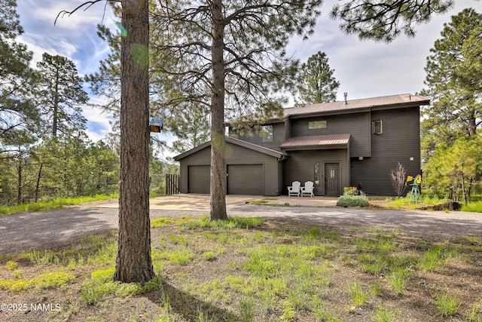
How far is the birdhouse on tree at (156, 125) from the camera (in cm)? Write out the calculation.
Edge pixels: (156, 118), (156, 132)
Real span: about 19.2 cm
Span in the image = 132 - 118 = 14 px
Focal length: about 240 px
Distance = focal length * real span / span in the image = 240 * 19.2 / 14 = 329.1 cm
